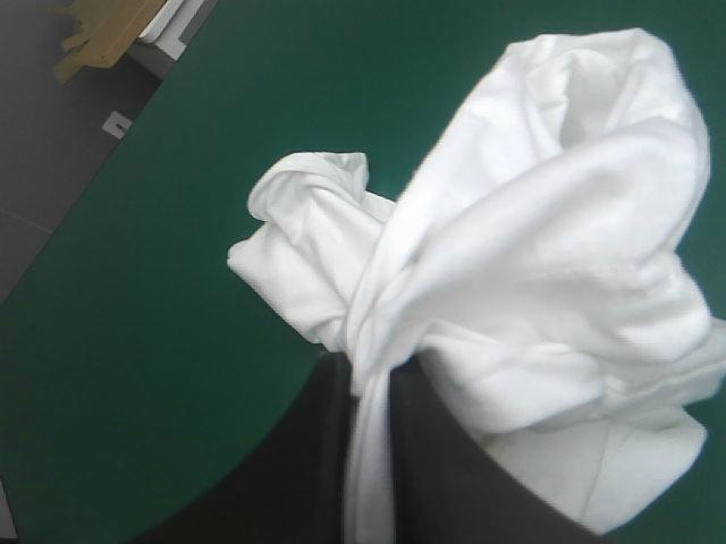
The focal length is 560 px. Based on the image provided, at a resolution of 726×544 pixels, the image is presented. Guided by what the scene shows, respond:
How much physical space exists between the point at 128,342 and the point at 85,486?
0.434 feet

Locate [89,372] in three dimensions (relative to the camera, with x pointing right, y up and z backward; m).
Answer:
(-0.279, -0.130, -0.579)

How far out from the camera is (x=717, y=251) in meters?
0.305

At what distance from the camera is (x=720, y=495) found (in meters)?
0.261

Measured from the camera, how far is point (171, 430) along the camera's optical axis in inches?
18.78

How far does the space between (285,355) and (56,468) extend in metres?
0.283

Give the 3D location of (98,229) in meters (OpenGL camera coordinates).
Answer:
(-0.322, 0.020, -0.690)

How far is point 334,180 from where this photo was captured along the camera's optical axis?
0.419 meters

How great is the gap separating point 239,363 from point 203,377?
41mm

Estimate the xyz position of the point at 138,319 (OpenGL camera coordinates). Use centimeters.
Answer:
(-22.5, -7.4, -57.0)

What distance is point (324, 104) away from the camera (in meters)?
0.550

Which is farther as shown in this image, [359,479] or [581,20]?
[581,20]

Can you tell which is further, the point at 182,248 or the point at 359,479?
the point at 182,248

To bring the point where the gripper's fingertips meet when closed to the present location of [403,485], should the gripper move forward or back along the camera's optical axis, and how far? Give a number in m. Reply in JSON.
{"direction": "back", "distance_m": 0.042}

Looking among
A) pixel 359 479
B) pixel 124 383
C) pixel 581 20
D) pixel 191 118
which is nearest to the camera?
pixel 359 479

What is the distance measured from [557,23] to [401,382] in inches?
16.22

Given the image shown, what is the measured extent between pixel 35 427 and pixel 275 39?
49.5 cm

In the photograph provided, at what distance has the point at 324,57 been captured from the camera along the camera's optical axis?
0.583 meters

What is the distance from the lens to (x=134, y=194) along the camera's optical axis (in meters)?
0.677

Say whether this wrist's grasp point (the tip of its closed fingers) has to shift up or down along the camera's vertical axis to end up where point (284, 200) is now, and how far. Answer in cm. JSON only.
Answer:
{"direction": "up", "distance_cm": 6.6}

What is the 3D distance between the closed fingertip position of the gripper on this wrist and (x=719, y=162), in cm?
29.9

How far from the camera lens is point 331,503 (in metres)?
0.067

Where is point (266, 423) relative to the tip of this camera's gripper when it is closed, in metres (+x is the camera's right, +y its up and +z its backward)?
(-0.074, -0.102, -0.303)

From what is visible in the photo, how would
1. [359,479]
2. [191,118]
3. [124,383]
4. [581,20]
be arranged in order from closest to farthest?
[359,479]
[581,20]
[124,383]
[191,118]

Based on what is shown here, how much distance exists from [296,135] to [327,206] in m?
0.173

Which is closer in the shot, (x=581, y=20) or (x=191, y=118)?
(x=581, y=20)

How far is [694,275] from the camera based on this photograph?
306 mm
